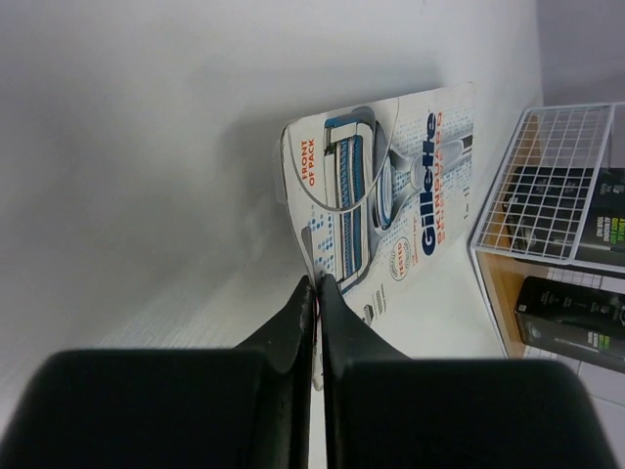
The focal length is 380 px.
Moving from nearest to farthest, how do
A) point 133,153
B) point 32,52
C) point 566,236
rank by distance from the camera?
point 32,52 < point 133,153 < point 566,236

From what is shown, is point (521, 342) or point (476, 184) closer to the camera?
point (476, 184)

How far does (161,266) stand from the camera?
135mm

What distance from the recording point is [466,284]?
36.2 cm

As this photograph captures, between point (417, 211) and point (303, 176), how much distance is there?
0.326 feet

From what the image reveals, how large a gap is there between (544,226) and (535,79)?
223mm

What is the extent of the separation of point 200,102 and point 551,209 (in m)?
0.32

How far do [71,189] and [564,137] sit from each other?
432mm

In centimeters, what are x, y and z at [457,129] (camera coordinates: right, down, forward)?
(9.4, -6.9, 24.7)

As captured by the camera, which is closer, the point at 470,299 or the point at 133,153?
the point at 133,153

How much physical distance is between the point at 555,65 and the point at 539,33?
4.4 centimetres

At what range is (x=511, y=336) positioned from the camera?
0.46 meters

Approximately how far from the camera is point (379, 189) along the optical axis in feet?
0.59

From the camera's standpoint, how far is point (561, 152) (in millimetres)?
371

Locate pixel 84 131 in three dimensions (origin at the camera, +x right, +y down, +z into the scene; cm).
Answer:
(-6.7, -3.0, 11.2)

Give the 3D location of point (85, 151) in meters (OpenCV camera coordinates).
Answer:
(-0.067, -0.024, 0.113)

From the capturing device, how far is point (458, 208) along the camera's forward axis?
0.874 feet

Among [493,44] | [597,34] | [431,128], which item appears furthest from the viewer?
[597,34]

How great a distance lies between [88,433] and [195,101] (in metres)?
0.12

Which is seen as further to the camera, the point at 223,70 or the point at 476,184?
the point at 476,184

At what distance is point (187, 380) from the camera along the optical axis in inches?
1.30

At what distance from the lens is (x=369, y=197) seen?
0.17 meters

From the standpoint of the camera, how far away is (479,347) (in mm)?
422
